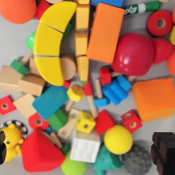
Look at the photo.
The yellow ball at (117, 139) lies at roughly 0.383 m from the camera.
For the white cube at (85, 147) versus the yellow banana at (50, 43), closer to the camera is the yellow banana.
A gripper closing on the yellow ball at (117, 139) needs an opening of about 0.062 m.
The distance between the lens and the red dome at (133, 54) is 0.310 m.
